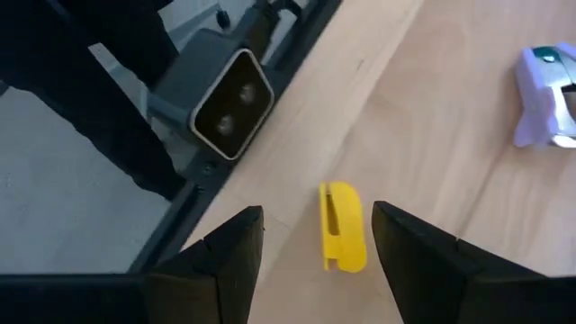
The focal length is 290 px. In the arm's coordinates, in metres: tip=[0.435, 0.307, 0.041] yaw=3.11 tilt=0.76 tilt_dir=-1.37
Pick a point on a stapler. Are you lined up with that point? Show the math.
Stapler: pixel (546, 63)
Spot straight below the gripper: (322, 222)
Gap right in the image ≈ 0.103 m
Gap up in the image ≈ 0.067 m
Image right, in the arm's axes = (cos(yaw), sin(yaw)) = (cos(3.11), sin(3.11)) = (-1.000, 0.032)
Image up, in the arm's axes = (-sin(yaw), cos(yaw)) = (-0.032, -1.000)
Move = gap right · image right + gap up · image up = 0.103 · (-1.000, 0.032) + 0.067 · (-0.032, -1.000) = (-0.105, -0.064) m
Goal = tip + move = (0.435, 0.307) + (-0.105, -0.064) = (0.330, 0.243) m
Distance to move = √((-0.105)² + (-0.064)²) = 0.123 m
Lined up (within 0.02 m)? 0.123 ≥ 0.02, so no
